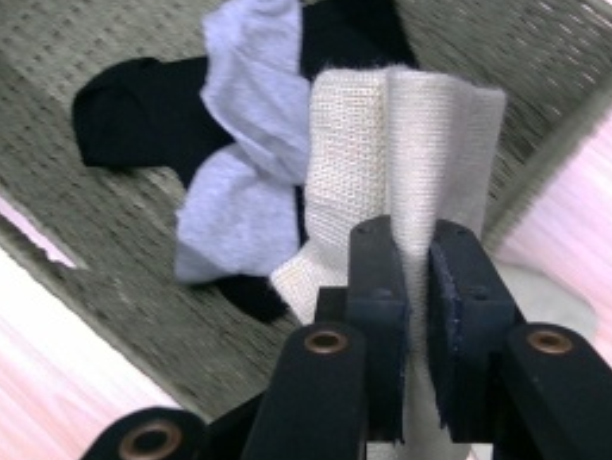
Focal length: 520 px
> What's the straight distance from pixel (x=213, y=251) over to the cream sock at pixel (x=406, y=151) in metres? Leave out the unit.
0.239
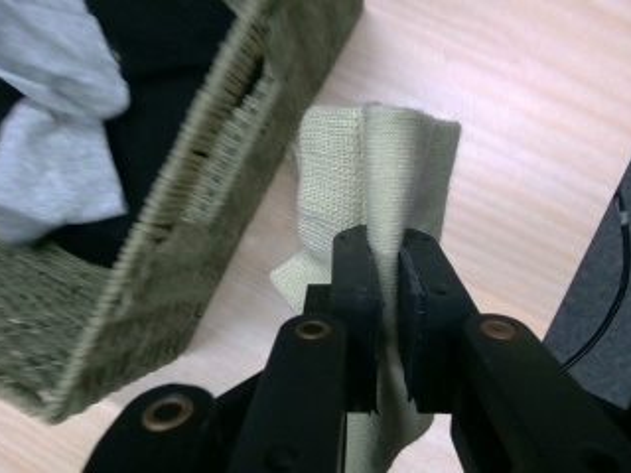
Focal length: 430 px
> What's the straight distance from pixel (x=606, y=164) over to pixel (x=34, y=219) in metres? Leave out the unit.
0.349
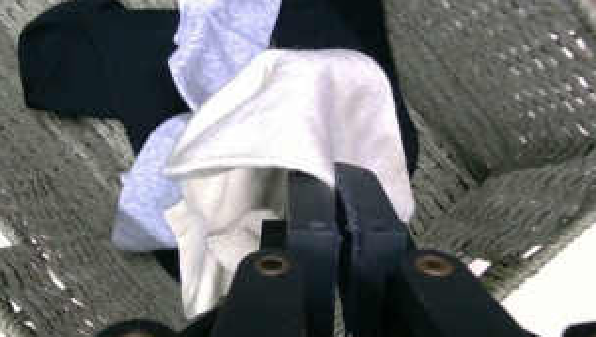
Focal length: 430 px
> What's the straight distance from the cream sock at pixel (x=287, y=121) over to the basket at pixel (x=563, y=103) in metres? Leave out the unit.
0.165
